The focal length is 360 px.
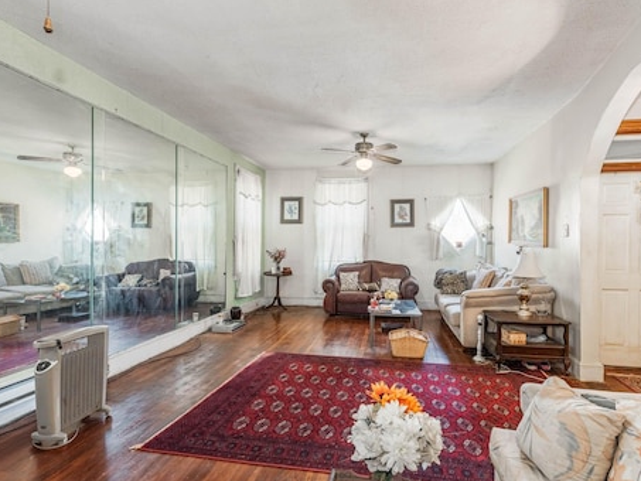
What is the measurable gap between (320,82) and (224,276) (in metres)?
3.47

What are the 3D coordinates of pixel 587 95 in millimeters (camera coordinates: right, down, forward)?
(2397, -1292, 3020)

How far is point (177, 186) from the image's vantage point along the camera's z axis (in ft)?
15.2

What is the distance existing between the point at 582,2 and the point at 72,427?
13.8ft

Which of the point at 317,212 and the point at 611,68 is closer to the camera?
the point at 611,68

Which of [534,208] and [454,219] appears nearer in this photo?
[534,208]

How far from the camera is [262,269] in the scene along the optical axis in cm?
727

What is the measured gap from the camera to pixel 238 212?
20.1 feet

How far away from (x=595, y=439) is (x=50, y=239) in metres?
3.63

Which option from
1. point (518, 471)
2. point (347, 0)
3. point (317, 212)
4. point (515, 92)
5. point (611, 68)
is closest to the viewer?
point (518, 471)

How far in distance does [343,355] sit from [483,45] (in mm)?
3278

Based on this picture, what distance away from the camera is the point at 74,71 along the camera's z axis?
3167mm

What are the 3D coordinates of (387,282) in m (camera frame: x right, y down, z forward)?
(1.20, 0.74, 6.21)

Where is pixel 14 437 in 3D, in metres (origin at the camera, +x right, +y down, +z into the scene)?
(-1.99, 1.30, 2.51)

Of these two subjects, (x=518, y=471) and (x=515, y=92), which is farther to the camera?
(x=515, y=92)

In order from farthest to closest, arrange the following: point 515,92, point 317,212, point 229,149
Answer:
point 317,212 > point 229,149 > point 515,92

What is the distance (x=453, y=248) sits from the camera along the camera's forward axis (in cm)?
652

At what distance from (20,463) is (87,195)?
2.04 m

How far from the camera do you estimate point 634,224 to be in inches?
136

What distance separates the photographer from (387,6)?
2189 millimetres

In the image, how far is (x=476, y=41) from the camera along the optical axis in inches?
98.8

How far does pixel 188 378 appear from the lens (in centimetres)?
350

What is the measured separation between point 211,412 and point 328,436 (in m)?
0.96
